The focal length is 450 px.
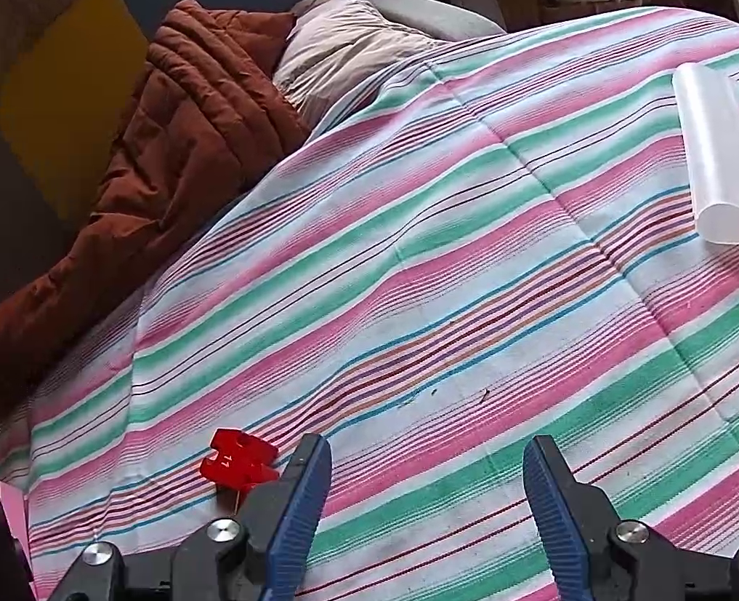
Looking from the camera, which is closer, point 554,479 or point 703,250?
point 554,479

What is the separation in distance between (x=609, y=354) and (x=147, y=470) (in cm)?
28.9

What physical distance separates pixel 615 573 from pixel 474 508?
114mm

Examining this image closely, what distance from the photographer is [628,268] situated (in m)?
0.195

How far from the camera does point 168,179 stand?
1.312 feet

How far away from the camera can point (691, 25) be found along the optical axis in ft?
0.948

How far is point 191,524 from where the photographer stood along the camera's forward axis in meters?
0.224

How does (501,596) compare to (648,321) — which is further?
(648,321)

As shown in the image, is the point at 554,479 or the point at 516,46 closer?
the point at 554,479

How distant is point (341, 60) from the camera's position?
44.6cm

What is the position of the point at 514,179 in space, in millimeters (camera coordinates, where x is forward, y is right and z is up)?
(264, 90, 77)

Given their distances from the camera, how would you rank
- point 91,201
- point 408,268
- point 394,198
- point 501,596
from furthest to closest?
point 91,201, point 394,198, point 408,268, point 501,596

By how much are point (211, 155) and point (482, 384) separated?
1.045 ft

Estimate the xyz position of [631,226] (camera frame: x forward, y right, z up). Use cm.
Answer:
(20.6, 13.8, 4.1)

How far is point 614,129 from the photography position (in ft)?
0.831

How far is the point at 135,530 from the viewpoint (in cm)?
23.8

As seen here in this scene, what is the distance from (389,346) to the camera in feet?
0.758

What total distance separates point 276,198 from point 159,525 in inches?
10.09

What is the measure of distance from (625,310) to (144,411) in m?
0.316

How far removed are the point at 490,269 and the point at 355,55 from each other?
0.346 meters

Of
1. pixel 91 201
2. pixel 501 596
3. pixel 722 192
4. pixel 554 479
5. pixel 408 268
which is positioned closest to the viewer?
pixel 554 479

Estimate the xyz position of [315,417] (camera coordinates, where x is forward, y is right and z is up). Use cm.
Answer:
(22.8, -2.9, -6.1)

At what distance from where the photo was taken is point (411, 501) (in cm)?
18.1
